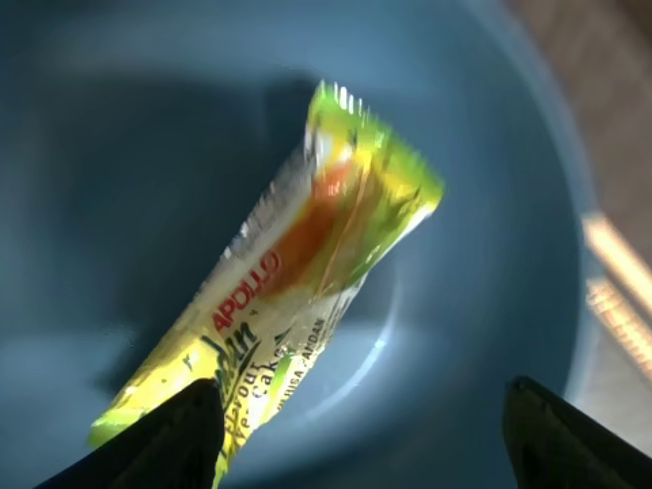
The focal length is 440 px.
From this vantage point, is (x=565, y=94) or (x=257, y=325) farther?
(x=565, y=94)

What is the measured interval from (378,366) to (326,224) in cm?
5.8

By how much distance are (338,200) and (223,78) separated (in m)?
0.064

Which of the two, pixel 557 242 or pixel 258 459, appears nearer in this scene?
pixel 557 242

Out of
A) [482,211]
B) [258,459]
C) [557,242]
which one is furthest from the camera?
[258,459]

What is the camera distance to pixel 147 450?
7.2 cm

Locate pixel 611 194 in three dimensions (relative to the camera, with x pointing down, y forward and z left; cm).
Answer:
(-1.9, 15.7, -10.7)

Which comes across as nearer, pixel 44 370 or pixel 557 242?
pixel 557 242

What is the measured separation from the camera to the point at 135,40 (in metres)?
0.156

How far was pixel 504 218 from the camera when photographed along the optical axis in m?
0.130

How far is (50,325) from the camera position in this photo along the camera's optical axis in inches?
6.11

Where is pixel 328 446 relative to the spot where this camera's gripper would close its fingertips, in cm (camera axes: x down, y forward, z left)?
(3.7, 6.0, 0.5)

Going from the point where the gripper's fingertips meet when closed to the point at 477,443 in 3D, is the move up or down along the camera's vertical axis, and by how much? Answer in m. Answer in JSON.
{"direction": "down", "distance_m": 0.025}

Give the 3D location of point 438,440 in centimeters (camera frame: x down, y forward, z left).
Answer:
(6.2, 13.7, -3.6)

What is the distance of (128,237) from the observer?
0.520 ft

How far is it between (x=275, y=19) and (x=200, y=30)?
0.093ft

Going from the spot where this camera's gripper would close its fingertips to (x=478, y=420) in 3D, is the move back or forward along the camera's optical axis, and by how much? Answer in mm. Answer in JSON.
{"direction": "forward", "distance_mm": 34}

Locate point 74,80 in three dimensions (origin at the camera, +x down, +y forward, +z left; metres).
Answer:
(-0.056, 0.157, 0.086)

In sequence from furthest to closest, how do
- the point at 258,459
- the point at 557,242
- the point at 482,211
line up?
the point at 258,459, the point at 482,211, the point at 557,242

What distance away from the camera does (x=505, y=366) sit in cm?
12.8

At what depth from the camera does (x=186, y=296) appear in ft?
0.517

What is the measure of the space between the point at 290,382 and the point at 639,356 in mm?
132

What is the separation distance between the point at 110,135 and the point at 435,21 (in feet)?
0.372

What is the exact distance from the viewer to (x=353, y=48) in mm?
135

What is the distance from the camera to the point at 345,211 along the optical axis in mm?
131

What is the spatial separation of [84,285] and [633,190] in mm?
203

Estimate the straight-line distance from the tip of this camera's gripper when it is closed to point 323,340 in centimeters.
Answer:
4.5
